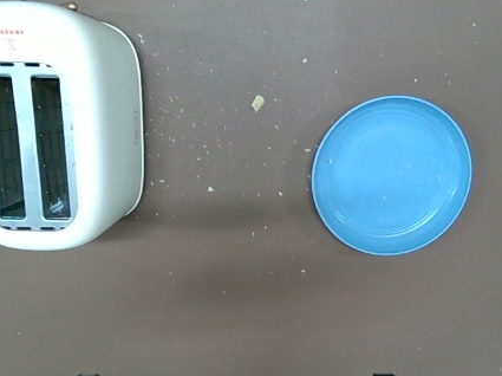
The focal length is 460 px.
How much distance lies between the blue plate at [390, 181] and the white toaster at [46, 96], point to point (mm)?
399 millimeters

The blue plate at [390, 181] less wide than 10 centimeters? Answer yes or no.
no

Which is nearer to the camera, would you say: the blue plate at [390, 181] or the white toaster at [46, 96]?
the white toaster

